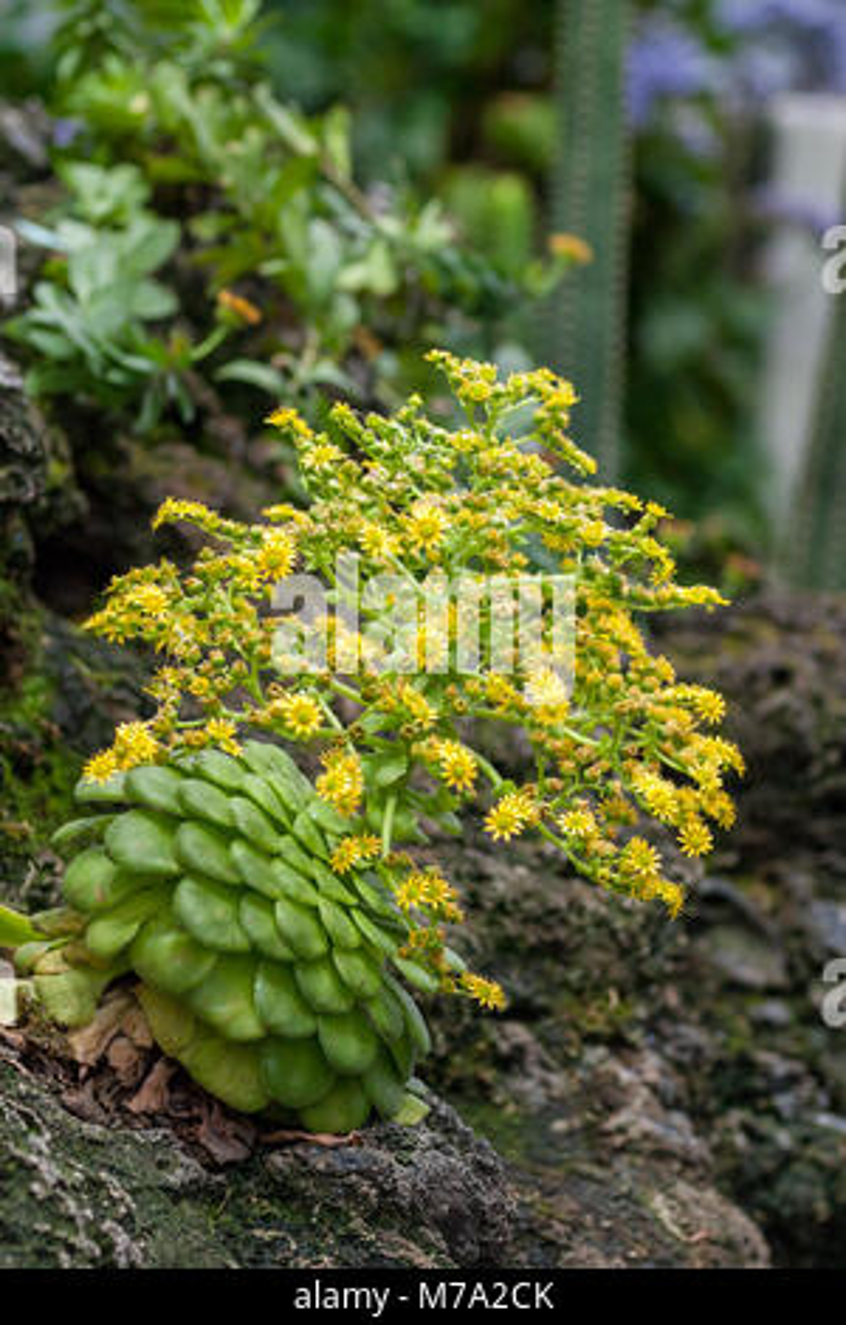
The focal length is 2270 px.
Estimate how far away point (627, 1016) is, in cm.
72.9
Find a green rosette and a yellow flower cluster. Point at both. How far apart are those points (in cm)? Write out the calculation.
Green rosette: at (238, 940), depth ≈ 53.2 cm
Yellow flower cluster: at (438, 675), depth ≈ 56.4 cm
Offset across the image ≈ 7.8 cm
Depth offset = 56.4 - 53.2 = 3.2 cm
Total distance = √(offset across the image² + depth offset²) = √(7.8² + 3.2²) = 8.4 cm
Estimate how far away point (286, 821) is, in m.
0.549
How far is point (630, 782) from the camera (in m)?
0.549
